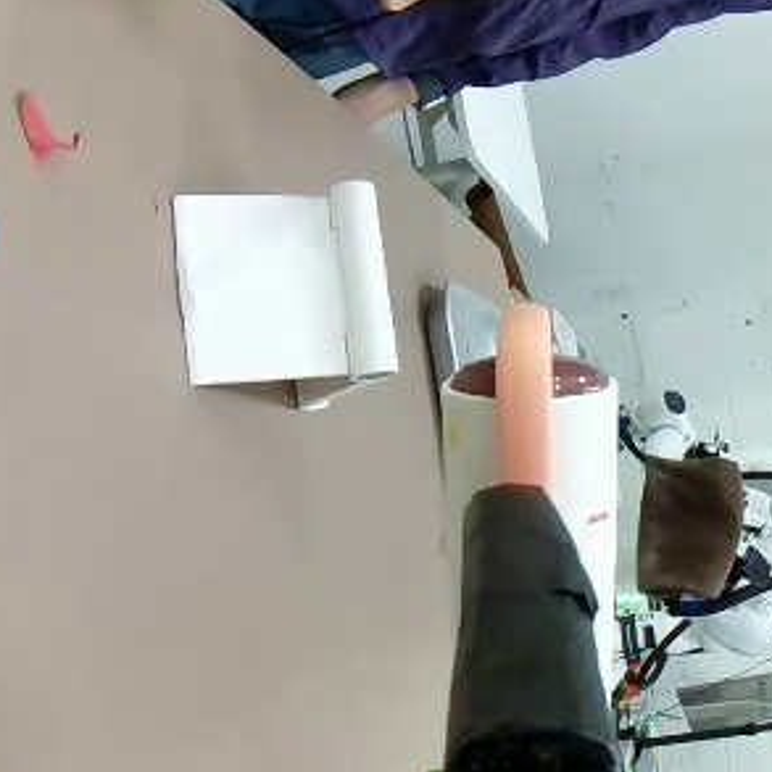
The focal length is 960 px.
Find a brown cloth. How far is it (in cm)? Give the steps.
Location: (694, 499)
Edge pixels: (642, 523), (739, 531)
Apparent size = √((739 - 642)² + (531 - 523)²) = 97 px
Actual size ≈ 11.1 cm
Distance from the camera = focal length · actual size / apparent size = 960 · 11.1 / 97 = 109.9 cm
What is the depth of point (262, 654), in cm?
50.6
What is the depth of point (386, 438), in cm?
74.1
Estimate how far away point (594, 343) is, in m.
4.050
